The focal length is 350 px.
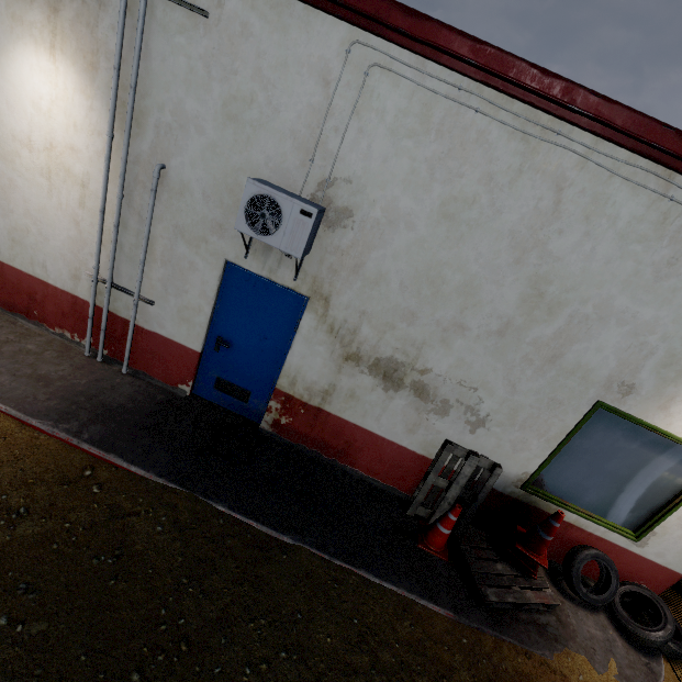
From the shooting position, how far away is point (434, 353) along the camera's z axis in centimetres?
428

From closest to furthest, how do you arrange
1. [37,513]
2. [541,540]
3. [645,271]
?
[37,513]
[645,271]
[541,540]

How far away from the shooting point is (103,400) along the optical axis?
4.57 m

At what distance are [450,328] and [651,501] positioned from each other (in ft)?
11.7

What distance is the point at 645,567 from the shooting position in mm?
4924

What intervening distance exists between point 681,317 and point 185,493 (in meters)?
5.63

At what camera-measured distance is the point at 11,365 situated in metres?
4.48

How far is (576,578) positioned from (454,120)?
581cm

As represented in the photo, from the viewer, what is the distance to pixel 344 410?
15.8ft

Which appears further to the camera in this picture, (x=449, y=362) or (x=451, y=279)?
(x=449, y=362)

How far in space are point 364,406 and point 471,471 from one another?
5.36 feet

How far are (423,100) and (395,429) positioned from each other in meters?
3.81

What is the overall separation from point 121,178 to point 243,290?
5.97 feet

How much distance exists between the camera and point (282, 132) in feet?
12.0

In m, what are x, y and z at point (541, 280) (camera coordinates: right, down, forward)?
(2.16, -0.65, 3.75)

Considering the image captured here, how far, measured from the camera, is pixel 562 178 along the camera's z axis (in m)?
3.36

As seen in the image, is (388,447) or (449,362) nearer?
(449,362)

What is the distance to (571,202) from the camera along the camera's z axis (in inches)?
135

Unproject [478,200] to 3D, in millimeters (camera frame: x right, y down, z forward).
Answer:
(1405, -1438, 3566)

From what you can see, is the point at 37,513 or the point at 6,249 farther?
the point at 6,249

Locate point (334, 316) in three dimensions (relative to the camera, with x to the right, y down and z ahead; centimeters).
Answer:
(-8, -30, 433)

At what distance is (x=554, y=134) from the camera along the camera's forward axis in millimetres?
3246

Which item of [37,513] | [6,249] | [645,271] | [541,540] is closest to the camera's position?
[37,513]
